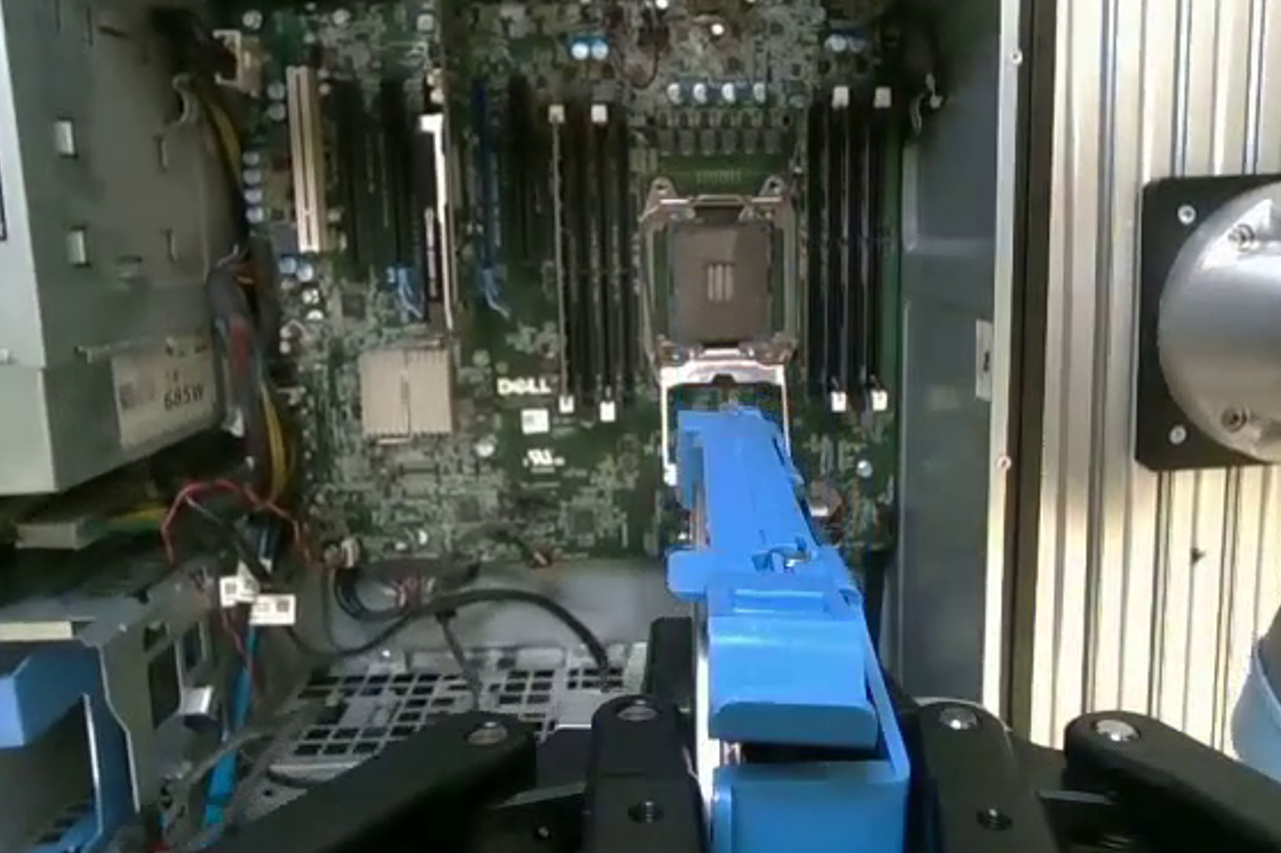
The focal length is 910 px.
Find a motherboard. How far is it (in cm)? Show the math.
Pixel: (571, 274)
Edge pixels: (279, 280), (894, 242)
Apparent span = √((894 − 279)² + (280 − 242)²) = 616 px
Real span ≈ 30.7 cm
Distance = focal length × real span / apparent span = 910 × 30.7 / 616 = 45.4 cm
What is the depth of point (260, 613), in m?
0.421
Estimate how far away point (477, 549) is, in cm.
47.7
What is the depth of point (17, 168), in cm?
29.6
